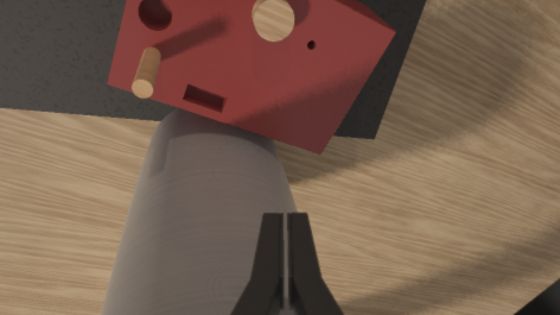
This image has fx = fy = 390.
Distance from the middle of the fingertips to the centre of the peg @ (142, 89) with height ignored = 48 millimetres
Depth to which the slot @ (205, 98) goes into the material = 8 millimetres
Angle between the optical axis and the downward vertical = 36°
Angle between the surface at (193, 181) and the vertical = 2°
